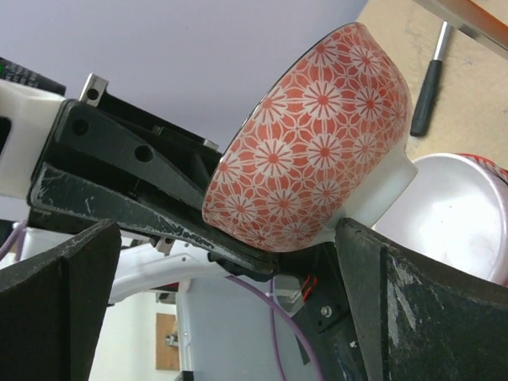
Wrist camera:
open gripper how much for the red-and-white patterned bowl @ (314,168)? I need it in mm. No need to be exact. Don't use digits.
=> Ninety-two millimetres
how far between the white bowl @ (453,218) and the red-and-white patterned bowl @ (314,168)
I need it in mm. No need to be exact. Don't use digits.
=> Two hundred ten millimetres
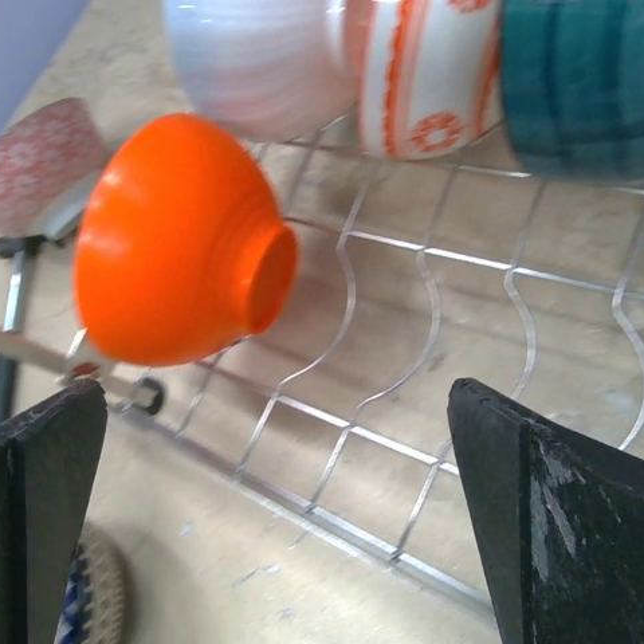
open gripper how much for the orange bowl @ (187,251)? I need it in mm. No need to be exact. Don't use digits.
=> Eighty-four millimetres
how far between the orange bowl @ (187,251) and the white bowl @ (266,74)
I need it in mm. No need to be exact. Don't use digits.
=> Eighty-six millimetres
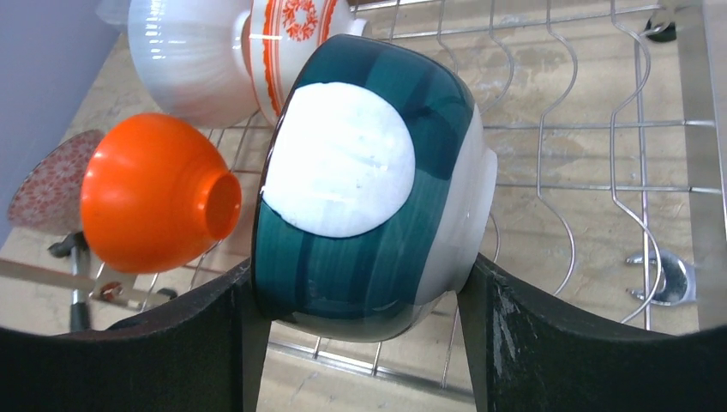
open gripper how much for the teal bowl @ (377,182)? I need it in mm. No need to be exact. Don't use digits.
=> Sixty-five millimetres
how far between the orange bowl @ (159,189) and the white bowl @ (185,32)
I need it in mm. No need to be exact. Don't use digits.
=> One hundred seven millimetres
